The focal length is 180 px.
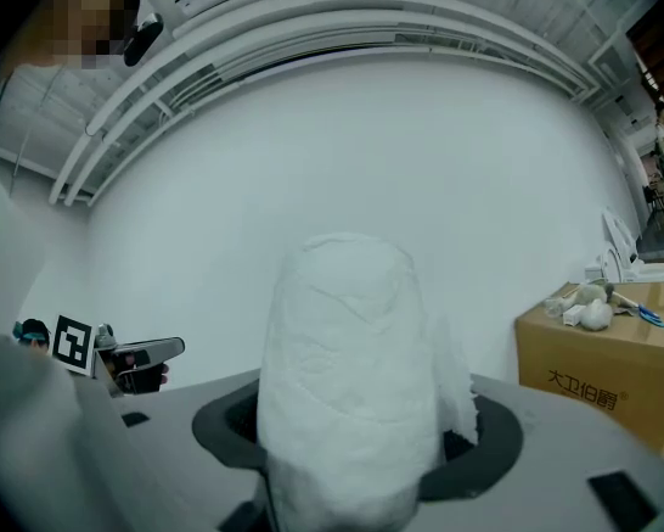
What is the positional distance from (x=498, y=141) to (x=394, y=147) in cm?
72.1

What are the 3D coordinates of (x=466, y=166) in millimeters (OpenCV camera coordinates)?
(684, -530, 744)

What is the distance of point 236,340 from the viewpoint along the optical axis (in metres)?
0.760

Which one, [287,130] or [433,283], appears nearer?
[433,283]

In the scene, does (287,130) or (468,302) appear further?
(287,130)

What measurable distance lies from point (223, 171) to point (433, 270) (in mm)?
1159

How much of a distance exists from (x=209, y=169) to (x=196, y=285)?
62.8 cm

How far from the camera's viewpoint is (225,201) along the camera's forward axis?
2.748ft

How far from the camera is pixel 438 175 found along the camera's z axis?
0.752 metres

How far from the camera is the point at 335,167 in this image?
0.799 metres

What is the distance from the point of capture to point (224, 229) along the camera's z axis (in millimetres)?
819

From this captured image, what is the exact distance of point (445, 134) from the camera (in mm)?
769

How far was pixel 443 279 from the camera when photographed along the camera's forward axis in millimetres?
712

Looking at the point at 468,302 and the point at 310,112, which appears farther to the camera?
the point at 310,112

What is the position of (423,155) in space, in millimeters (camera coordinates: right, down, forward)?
(443, -557, 768)

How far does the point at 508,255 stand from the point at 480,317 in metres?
0.358

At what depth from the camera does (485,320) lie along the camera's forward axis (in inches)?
26.51

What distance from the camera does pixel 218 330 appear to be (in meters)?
0.772

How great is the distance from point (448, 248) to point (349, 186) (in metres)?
0.521

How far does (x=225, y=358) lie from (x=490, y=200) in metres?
1.527

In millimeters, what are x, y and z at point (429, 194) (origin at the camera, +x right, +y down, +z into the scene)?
(445, -337, 748)
